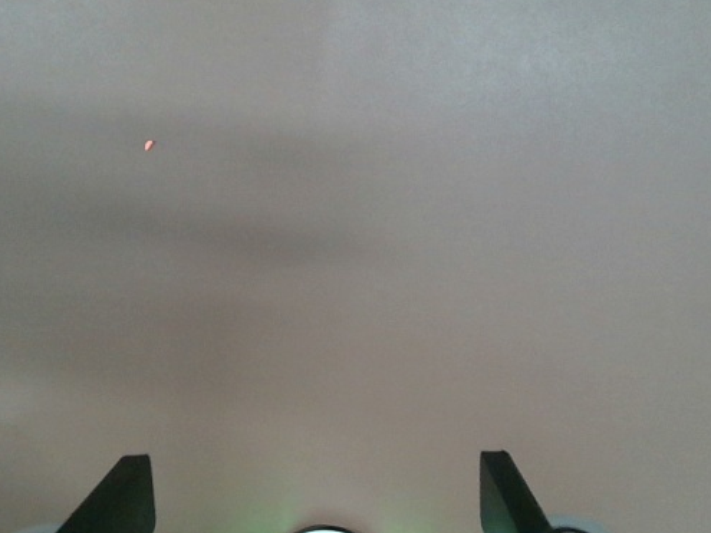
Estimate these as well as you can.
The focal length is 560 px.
How far into the scene is point (290,395), counting from the camera, in inches? Just the number.
27.3
Find the real distance, not the image one, between point (114,26) and point (533,173). Use inches. Just the number.
18.3
How distant is point (499,187) from point (336,23), in inches? Just the number.
9.4
Depth comparison between point (336,23) and point (191,490): which is farther?
point (191,490)
Camera-to-point (499,187) range, in inches? Just the number.
23.4
Point (290,395) to point (191,490), how far, in inches? Just the number.
8.2
From this vantage point, how far off is point (114,26), in inches? Just the number.
22.5
